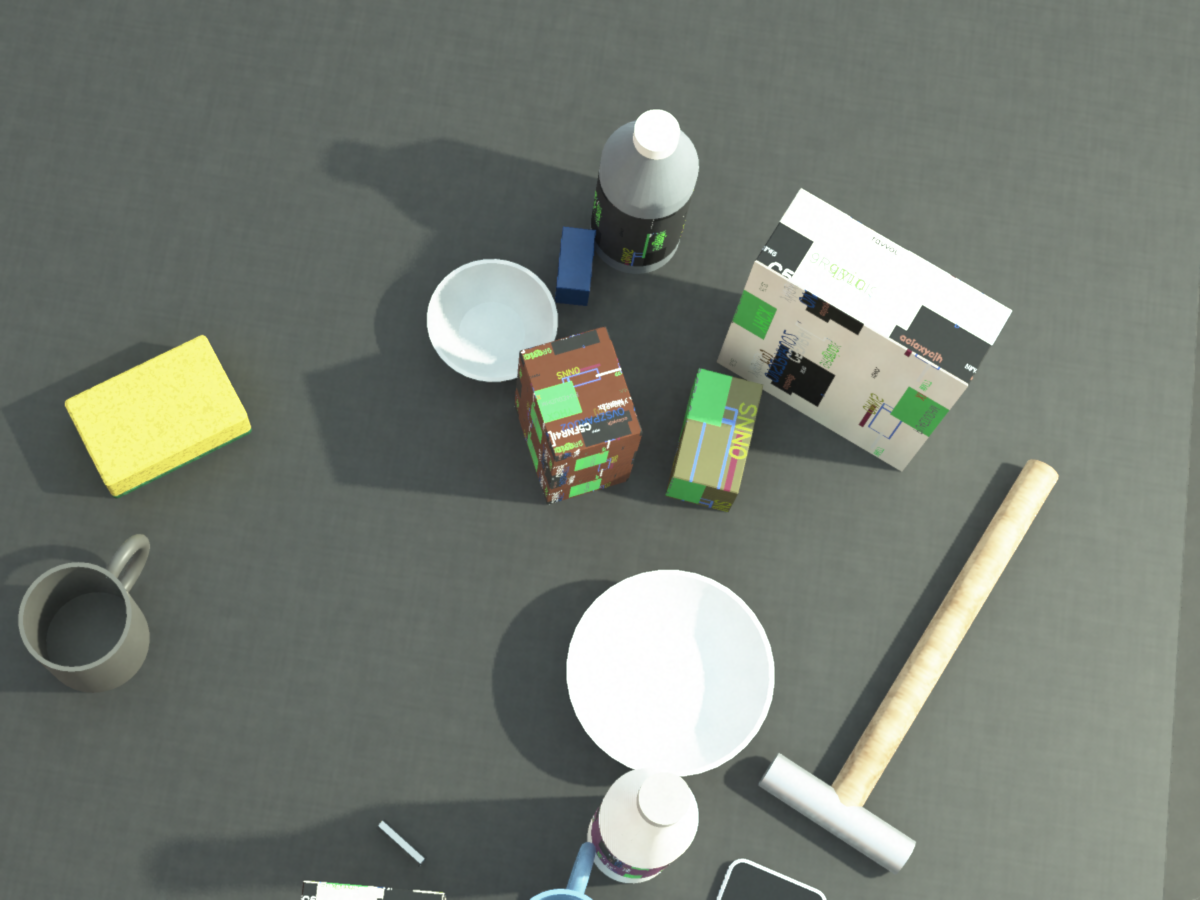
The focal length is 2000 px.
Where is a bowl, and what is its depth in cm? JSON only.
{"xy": [490, 318], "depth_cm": 146.5}
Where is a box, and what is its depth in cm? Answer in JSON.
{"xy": [858, 331], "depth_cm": 128.8}
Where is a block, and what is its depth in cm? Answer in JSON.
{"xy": [575, 266], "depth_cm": 145.1}
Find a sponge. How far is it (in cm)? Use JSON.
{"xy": [158, 416], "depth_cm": 139.2}
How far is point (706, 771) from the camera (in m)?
1.39
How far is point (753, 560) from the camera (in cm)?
143.0
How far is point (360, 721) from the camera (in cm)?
137.8
